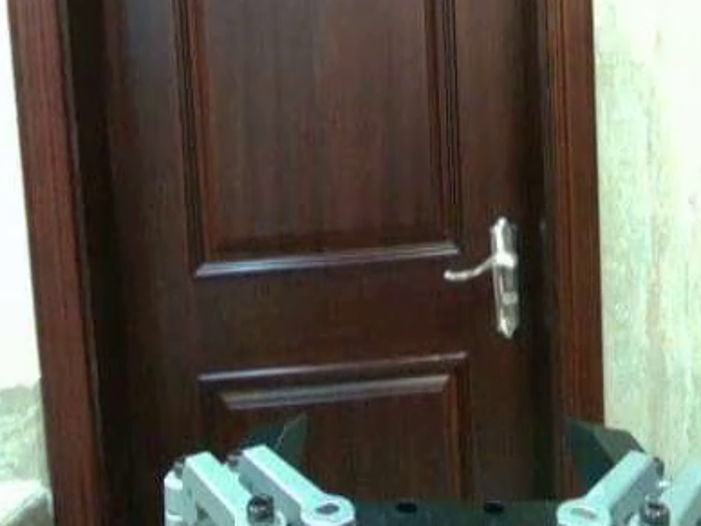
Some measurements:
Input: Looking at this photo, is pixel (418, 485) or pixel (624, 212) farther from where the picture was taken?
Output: Pixel (418, 485).
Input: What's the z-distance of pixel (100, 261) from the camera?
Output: 0.929 m.
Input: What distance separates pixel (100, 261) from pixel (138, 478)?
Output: 0.276 m.
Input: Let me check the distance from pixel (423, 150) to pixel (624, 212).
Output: 0.315 m.
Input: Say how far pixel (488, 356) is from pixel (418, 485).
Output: 0.197 m.
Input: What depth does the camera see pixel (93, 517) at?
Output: 0.900 m.
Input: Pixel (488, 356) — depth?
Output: 0.949 m.
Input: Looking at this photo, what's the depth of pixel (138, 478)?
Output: 1.000 m.
